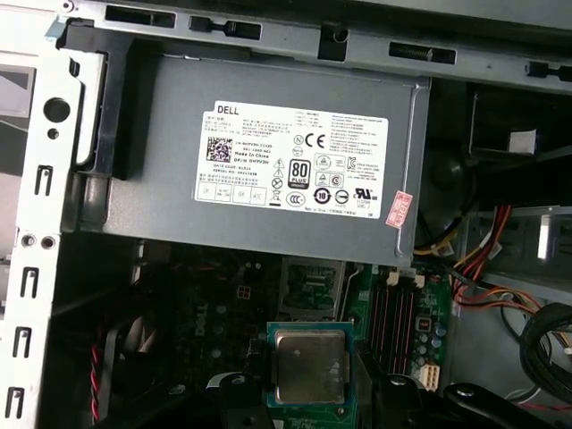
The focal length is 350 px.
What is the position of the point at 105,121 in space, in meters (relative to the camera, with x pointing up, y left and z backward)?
(0.038, 0.069, -0.134)

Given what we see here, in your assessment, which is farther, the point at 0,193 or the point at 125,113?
the point at 0,193

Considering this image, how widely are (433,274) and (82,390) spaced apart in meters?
0.247

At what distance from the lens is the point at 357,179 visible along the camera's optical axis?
5.83 inches

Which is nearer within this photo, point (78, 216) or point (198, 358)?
point (78, 216)

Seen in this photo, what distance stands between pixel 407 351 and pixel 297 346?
17.1 centimetres

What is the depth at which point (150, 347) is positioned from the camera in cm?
22.0

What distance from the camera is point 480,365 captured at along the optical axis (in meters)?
0.309

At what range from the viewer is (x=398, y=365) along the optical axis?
284 millimetres

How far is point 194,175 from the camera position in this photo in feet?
0.479

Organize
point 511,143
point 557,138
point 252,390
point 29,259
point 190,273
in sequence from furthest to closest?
point 190,273
point 557,138
point 511,143
point 29,259
point 252,390

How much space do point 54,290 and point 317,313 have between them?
0.637ft

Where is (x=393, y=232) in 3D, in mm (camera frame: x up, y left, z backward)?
(-6, -45, -148)

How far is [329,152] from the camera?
0.148 m

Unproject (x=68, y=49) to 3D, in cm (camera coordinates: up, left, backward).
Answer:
(6.4, 8.3, -13.2)

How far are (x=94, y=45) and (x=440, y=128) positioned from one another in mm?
222

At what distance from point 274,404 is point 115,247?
0.419ft

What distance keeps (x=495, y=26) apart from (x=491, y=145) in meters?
0.047

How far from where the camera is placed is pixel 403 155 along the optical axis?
0.489ft

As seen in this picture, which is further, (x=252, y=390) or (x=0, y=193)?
(x=0, y=193)

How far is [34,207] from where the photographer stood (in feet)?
0.423

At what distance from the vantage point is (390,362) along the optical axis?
284mm

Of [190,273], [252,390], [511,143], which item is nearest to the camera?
[252,390]
